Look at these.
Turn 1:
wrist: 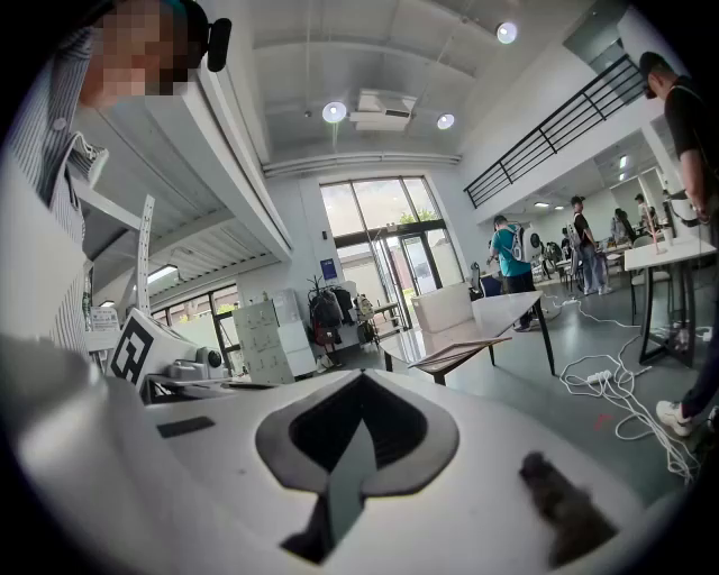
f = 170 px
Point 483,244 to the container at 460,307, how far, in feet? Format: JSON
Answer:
{"estimate_ft": 16.6}
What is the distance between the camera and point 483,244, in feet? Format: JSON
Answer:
{"estimate_ft": 15.2}
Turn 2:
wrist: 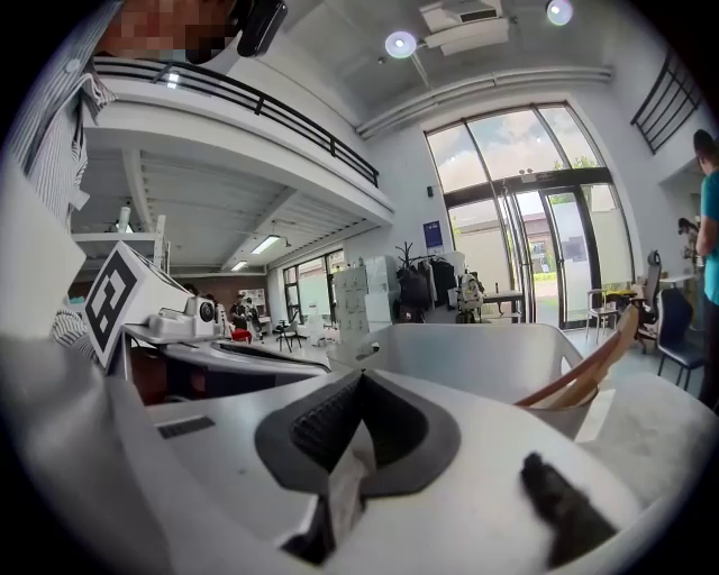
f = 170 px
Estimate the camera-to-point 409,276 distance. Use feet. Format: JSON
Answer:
{"estimate_ft": 7.6}
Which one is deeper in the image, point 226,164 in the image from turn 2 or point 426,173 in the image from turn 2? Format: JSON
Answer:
{"estimate": "point 426,173 in the image from turn 2"}
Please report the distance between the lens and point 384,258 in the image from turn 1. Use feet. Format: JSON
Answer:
{"estimate_ft": 12.5}
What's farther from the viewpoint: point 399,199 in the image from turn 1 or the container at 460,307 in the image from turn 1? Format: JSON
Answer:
{"estimate": "point 399,199 in the image from turn 1"}
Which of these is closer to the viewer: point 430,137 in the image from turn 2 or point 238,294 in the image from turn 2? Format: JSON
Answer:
{"estimate": "point 430,137 in the image from turn 2"}
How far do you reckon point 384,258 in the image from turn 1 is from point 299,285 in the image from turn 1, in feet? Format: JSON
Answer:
{"estimate_ft": 6.6}
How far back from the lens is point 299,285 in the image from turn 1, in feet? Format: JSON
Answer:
{"estimate_ft": 11.7}
